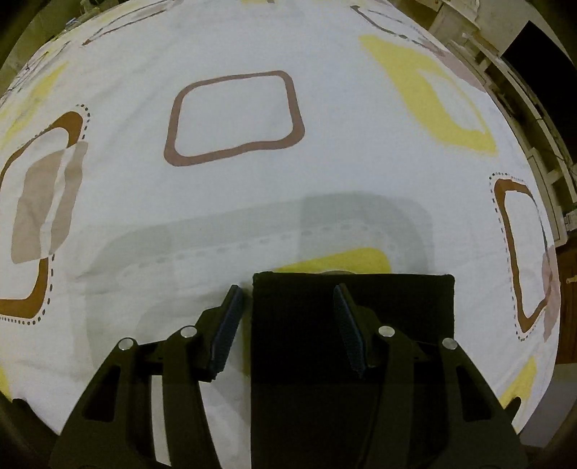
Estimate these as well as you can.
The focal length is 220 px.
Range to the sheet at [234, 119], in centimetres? 15.3 centimetres
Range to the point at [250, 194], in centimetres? 13.7 centimetres
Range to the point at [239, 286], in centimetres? 11.6 centimetres
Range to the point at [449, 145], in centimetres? 18.5 centimetres
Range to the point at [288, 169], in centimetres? 14.5 centimetres
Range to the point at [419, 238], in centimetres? 14.5 centimetres
